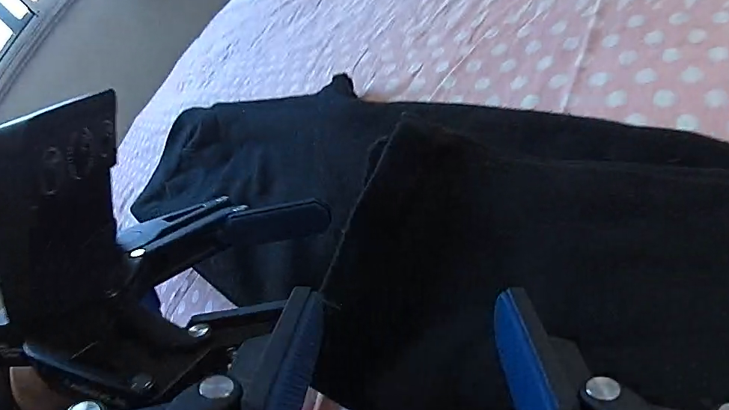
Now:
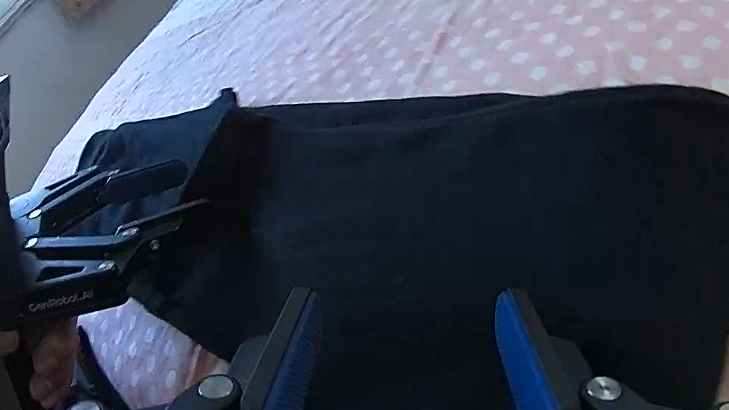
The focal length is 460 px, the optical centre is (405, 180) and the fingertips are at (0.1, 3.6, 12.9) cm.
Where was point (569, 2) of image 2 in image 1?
out of view
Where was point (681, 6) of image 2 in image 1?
out of view
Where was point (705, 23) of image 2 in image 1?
out of view
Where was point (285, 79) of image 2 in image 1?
[407, 65]
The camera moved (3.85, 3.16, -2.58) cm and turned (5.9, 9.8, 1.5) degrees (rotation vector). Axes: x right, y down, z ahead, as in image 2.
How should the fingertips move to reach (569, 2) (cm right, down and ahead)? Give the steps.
In image 1: out of view, so can't triangulate
Depth by eye ≈ 24.1 cm
Right of the camera ≈ 9.6 cm
Down from the camera ≈ -10.3 cm
From the fingertips = (right, down, depth) - fingertips = (9.6, -10.3, 24.1) - (0.1, 3.6, 12.9) = (9.5, -13.9, 11.2) cm
Would the fingertips close on that exact spot? no
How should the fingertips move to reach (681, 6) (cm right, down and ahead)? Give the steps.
In image 1: out of view, so can't triangulate
Depth by eye ≈ 19.4 cm
Right of the camera ≈ 14.3 cm
Down from the camera ≈ -9.0 cm
From the fingertips = (right, down, depth) - fingertips = (14.3, -9.0, 19.4) - (0.1, 3.6, 12.9) = (14.2, -12.6, 6.5) cm
Would the fingertips close on that exact spot? no
